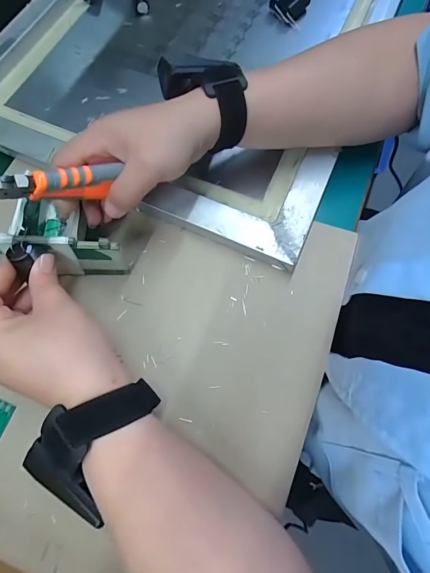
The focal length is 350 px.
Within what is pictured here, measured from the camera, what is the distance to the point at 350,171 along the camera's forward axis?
0.332m

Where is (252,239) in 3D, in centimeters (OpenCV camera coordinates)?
(3.2, -4.2, 30.3)

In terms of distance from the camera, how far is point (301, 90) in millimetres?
271

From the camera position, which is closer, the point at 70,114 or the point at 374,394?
the point at 374,394

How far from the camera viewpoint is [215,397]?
291 millimetres

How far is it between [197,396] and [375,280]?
160 millimetres

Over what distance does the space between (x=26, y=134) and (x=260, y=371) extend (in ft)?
1.062

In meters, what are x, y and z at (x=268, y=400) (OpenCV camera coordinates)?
(0.042, 0.088, 0.292)

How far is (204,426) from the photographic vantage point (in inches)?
11.18

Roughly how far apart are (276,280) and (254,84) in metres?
0.161

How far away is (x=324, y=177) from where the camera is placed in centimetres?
31.7

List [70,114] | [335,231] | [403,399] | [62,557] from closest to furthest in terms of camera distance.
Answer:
[403,399], [62,557], [335,231], [70,114]

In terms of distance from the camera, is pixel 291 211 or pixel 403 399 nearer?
pixel 403 399

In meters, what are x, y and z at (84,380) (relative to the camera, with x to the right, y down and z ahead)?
(-0.080, 0.056, 0.219)

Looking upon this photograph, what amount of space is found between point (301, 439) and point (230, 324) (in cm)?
10.2

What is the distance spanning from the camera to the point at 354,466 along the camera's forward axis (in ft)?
0.747

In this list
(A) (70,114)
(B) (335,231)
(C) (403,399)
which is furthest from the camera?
(A) (70,114)

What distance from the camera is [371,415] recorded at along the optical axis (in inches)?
7.81

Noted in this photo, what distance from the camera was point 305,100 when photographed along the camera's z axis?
10.84 inches

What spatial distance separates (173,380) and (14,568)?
158 mm

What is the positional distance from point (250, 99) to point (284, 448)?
0.874 feet

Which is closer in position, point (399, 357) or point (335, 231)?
point (399, 357)

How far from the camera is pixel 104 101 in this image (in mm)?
372
